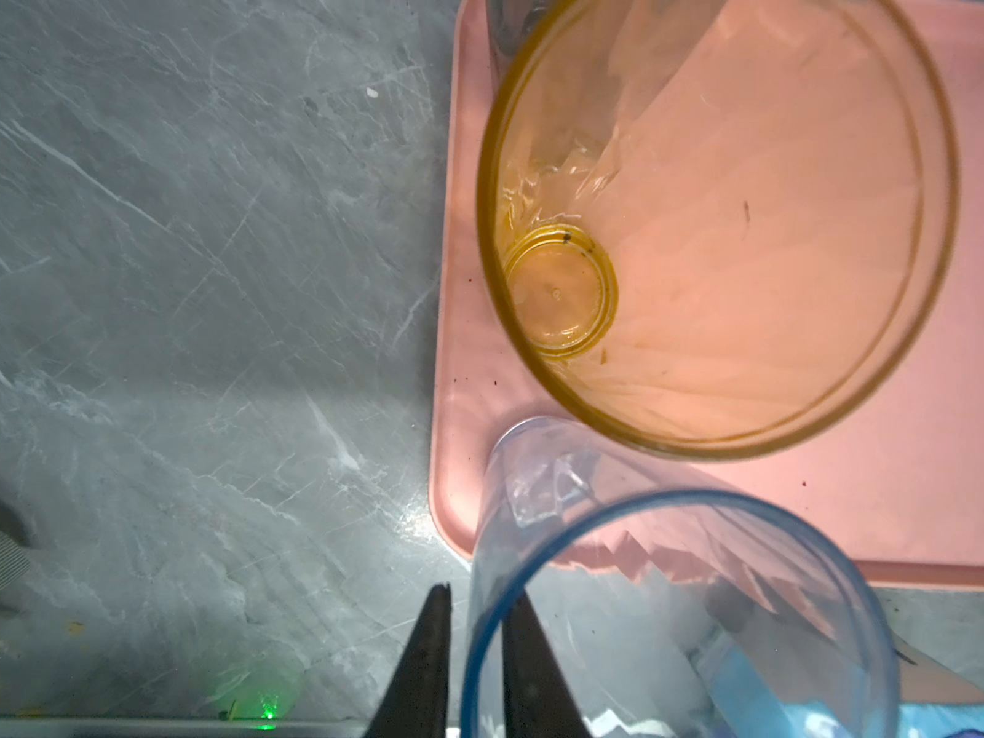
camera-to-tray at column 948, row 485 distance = 22.4 cm.
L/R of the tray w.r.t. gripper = Right.
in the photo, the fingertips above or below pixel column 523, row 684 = Above.
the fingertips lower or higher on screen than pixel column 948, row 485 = Lower.
